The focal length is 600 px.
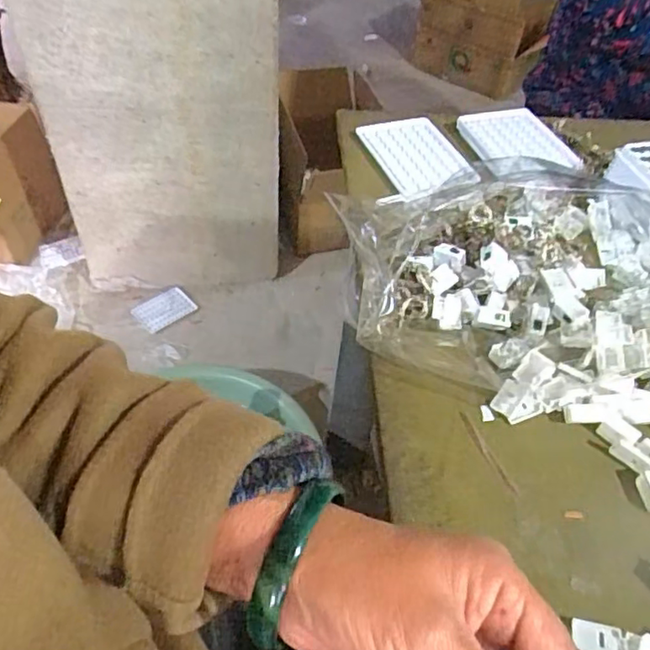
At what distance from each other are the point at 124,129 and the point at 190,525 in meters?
1.012

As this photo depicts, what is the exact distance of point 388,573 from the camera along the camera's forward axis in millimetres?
217

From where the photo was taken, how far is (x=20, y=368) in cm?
28.2

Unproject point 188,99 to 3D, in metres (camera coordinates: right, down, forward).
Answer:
(-0.245, -0.406, 1.059)

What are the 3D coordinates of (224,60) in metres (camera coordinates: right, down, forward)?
(-0.172, -0.451, 0.998)

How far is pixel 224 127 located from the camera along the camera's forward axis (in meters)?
1.124

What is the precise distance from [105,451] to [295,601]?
10.1 centimetres

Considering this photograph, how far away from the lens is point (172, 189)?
47.55 inches

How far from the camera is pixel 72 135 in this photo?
3.592 ft

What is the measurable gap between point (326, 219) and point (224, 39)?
56.9 centimetres

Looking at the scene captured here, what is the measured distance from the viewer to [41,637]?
8.51 inches

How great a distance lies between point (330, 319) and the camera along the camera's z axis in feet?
4.588

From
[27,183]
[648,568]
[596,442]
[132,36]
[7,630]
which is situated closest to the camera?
[7,630]

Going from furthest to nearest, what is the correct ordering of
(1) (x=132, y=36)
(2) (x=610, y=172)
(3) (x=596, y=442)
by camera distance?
(1) (x=132, y=36)
(2) (x=610, y=172)
(3) (x=596, y=442)

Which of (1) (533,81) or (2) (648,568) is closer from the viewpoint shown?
(2) (648,568)

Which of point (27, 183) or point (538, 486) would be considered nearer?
point (538, 486)

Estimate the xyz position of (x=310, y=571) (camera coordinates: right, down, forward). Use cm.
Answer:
(-0.5, 9.1, 22.3)

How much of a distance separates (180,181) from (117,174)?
0.397ft

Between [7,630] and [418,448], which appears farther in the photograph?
[418,448]

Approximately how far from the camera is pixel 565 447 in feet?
1.456

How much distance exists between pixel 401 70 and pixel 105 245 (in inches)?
53.29

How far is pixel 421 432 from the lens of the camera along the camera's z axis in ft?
1.447

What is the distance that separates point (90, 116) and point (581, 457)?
39.17 inches
